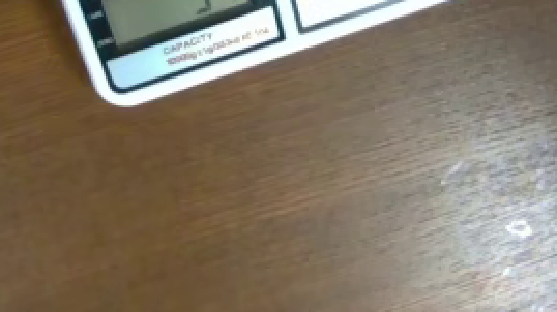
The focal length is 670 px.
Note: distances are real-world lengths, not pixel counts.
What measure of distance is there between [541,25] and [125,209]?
0.190 meters

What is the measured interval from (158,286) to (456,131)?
0.145 meters

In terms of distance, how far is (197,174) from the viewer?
28.1 centimetres

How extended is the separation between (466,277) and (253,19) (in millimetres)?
163

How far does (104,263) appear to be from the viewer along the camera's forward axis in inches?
11.19

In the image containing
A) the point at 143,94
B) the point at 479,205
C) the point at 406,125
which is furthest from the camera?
the point at 479,205

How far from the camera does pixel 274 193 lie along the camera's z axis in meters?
0.292

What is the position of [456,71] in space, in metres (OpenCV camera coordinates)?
(0.073, -0.036, 0.294)

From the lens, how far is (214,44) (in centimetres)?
24.9

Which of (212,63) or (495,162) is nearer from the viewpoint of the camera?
(212,63)

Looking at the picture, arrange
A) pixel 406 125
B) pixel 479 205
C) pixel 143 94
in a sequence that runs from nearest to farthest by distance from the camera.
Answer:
pixel 143 94 → pixel 406 125 → pixel 479 205

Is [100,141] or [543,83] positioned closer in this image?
[100,141]

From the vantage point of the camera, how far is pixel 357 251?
31.0cm

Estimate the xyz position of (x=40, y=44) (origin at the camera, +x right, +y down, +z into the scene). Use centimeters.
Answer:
(-9.2, -4.3, 24.9)

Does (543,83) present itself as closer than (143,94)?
No

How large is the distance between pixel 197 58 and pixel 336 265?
0.388 ft

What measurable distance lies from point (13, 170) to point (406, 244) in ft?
0.574

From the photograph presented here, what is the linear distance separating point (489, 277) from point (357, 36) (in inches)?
5.26

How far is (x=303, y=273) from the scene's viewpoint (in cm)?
30.8

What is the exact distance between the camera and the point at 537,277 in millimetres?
337

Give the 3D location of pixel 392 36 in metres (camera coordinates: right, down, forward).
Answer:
(0.045, -0.049, 0.282)

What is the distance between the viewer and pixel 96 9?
9.08 inches

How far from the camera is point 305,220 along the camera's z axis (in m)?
0.300
